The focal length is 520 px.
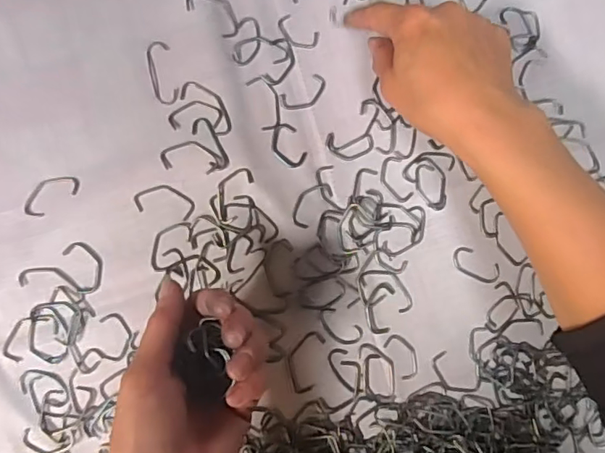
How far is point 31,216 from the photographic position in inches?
14.32

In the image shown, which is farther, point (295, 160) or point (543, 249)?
point (295, 160)

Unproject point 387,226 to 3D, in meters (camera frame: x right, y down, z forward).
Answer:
(0.061, 0.000, 0.366)

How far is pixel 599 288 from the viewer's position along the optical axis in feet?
0.78

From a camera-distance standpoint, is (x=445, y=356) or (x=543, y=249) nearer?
(x=543, y=249)

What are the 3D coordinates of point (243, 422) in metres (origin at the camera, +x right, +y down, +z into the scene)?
(-0.032, 0.109, 0.300)

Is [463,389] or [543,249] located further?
[463,389]

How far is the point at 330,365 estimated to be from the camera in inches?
14.54

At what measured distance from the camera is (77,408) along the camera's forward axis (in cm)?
36.9

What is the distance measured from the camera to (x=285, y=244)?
0.37m

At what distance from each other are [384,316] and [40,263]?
23.5cm

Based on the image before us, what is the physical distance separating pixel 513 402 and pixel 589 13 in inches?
11.46

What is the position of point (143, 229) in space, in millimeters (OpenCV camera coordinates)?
(-107, 2, 363)

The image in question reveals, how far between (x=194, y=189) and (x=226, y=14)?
124 mm

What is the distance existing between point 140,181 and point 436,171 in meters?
0.21

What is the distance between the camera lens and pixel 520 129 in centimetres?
25.4

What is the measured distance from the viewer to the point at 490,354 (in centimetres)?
36.9

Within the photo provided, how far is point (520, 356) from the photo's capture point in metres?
0.37

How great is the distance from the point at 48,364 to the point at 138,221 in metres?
0.11

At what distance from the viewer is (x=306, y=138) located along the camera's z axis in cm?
36.3

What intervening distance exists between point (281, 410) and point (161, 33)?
27.4cm
